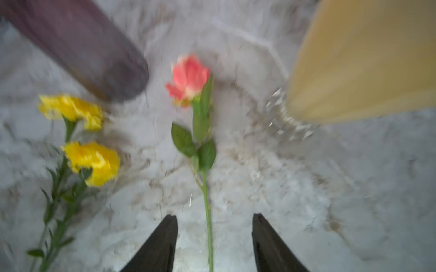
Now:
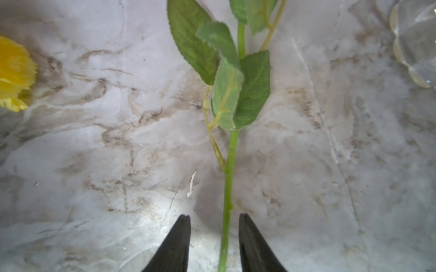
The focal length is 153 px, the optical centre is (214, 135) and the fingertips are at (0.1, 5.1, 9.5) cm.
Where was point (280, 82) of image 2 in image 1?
[223, 148]
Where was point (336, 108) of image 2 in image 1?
[249, 155]
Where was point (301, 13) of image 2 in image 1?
[227, 119]
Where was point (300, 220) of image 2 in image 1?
[242, 209]
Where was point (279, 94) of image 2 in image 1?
[224, 153]
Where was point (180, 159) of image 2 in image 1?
[184, 189]
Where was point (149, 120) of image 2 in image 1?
[169, 174]
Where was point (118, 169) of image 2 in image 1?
[157, 198]
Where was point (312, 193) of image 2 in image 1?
[245, 195]
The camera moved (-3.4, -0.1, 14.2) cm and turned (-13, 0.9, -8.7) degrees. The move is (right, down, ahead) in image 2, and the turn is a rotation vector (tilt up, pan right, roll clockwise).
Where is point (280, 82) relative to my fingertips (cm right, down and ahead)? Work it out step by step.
Match in image 1: (223, 148)
Lens distortion: small
Corrected for the turn = (223, 148) rotated by (13, -0.9, 8.7) degrees = (221, 114)
Shift in x = 221 − 280 = -59 px
Pixels from centre = 221 − 214 = 7 px
Depth = (focal length × move right − pixels from centre × move ahead) ÷ shift = (153 × (-3.4) − 7 × 14.2) ÷ (-59) = (-520.2 − 99.4) ÷ (-59) = -619.6 ÷ (-59) = 10.5 cm
Right of the camera ≈ 4.5 cm
Down from the camera ≈ -3.4 cm
Offset = (right, down, depth) − fingertips = (4.5, -3.4, 10.5) − (0.1, 5.1, 9.5) = (4.4, -8.5, 1.0) cm
Is that point where the fingertips would close? no
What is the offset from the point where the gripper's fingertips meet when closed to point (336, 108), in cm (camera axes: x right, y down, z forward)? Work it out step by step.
Match in image 1: (249, 155)
Lens distortion: small
Corrected for the turn = (249, 155) rotated by (13, -0.9, 8.7) degrees = (245, 125)
Shift in x = 245 − 336 = -91 px
Pixels from centre = 245 − 214 = 31 px
Depth = (focal length × move right − pixels from centre × move ahead) ÷ shift = (153 × (-3.4) − 31 × 14.2) ÷ (-91) = (-520.2 − 440.2) ÷ (-91) = -960.4 ÷ (-91) = 10.6 cm
Right of the camera ≈ 8.5 cm
Down from the camera ≈ -1.7 cm
Offset = (right, down, depth) − fingertips = (8.5, -1.7, 10.6) − (0.1, 5.1, 9.5) = (8.4, -6.8, 1.1) cm
Is that point where the fingertips would close? no
